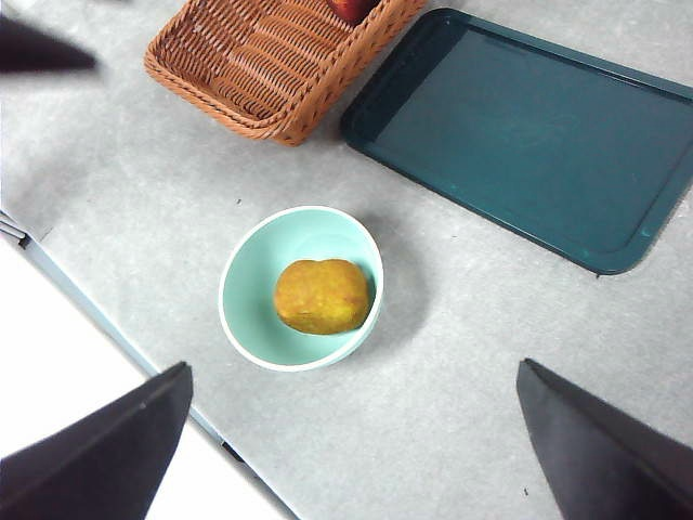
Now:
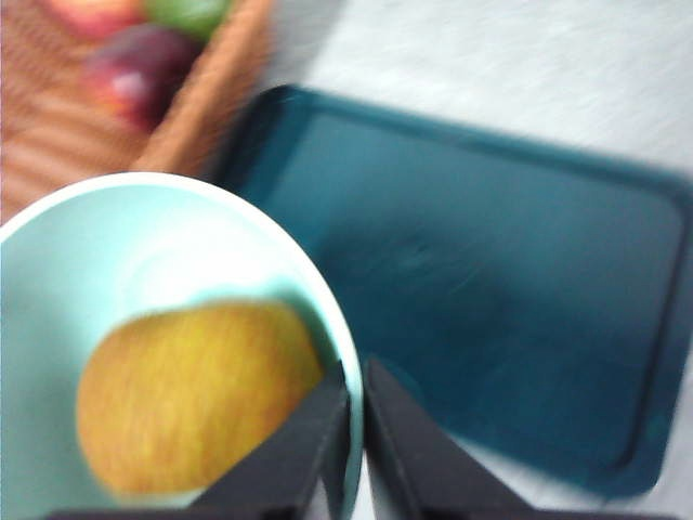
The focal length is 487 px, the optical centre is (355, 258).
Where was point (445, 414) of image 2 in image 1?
[508, 211]
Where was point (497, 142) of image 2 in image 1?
[587, 60]
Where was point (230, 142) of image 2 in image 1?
[402, 40]
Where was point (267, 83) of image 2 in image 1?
[435, 7]
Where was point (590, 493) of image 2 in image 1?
[590, 267]
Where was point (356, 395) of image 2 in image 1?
moved
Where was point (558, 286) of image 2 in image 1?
[604, 151]
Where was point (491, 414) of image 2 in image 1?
[538, 215]
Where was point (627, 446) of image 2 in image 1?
[623, 244]
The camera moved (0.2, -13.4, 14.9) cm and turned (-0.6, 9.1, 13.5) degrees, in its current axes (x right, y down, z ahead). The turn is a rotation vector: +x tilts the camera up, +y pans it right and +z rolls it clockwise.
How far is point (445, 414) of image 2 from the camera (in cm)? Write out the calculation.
Same point in image 1: (508, 211)
Lens distortion: small
Corrected for the turn = (508, 211) rotated by (0.6, -9.1, -13.5) degrees = (412, 183)
Disparity in y = 183 - 414 = -231 px
Pixels from centre = 183 - 258 = -75 px
Depth = (focal length · move down - pixels from centre · move ahead) / disparity = (487 · (-13.4) - (-75) · 14.9) / (-231) = (-6525.8 - (-1117.5)) / (-231) = -5408.3 / (-231) = 23.4 cm
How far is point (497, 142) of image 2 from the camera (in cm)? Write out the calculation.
Same point in image 1: (587, 60)
Lens distortion: small
Corrected for the turn = (587, 60) rotated by (0.6, -9.1, -13.5) degrees = (450, 27)
Disparity in y = 27 - 142 = -115 px
Pixels from centre = 27 - 258 = -231 px
Depth = (focal length · move down - pixels from centre · move ahead) / disparity = (487 · (-13.4) - (-231) · 14.9) / (-115) = (-6525.8 - (-3441.9)) / (-115) = -3083.9 / (-115) = 26.8 cm
